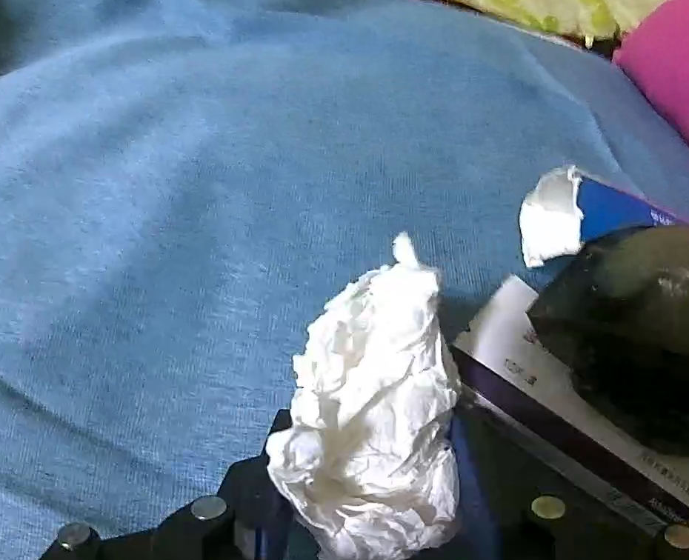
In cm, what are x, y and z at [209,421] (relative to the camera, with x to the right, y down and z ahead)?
(-4.0, 4.1, 12.4)

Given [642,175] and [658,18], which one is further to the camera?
[658,18]

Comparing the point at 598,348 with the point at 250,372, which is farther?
the point at 250,372

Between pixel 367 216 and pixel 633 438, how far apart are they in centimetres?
12.7

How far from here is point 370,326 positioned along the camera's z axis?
10.4cm

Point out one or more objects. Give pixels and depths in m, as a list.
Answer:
- crumpled black plastic bag [662, 340]: 0.090 m
- blue blanket [114, 244]: 0.153 m
- crumpled white tissue [377, 436]: 0.095 m

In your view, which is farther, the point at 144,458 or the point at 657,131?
the point at 657,131

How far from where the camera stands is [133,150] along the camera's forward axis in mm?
184

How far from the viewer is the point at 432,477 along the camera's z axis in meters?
0.092

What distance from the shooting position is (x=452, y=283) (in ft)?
0.547

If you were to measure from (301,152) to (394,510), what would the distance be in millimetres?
157

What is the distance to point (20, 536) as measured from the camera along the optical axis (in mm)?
88

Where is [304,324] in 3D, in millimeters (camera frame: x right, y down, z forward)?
(-13, 15, 148)

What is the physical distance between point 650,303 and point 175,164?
180 mm

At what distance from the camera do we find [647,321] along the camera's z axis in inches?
3.66

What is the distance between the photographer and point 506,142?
23.9cm

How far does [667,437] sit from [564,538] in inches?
2.37

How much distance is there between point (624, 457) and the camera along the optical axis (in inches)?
4.02
